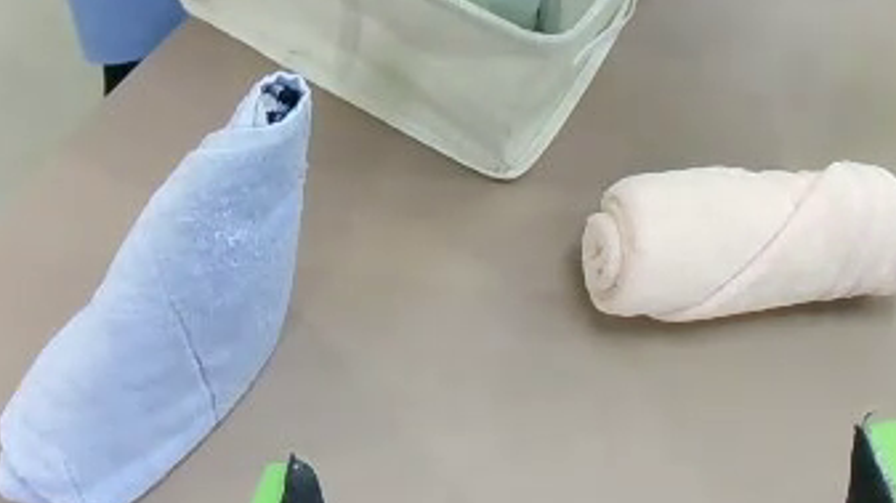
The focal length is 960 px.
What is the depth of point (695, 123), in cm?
68.2
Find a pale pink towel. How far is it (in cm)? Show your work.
Location: (687, 243)
Edges: (751, 171), (765, 306)
Size in pixels = √((765 − 751)² + (306 − 171)²) = 136 px
True size ≈ 8.3 cm
Distance from the camera = focal length × true size ÷ size in pixels = 960 × 8.3 ÷ 136 = 58.6 cm
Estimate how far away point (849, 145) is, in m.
0.704
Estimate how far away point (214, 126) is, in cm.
60.0
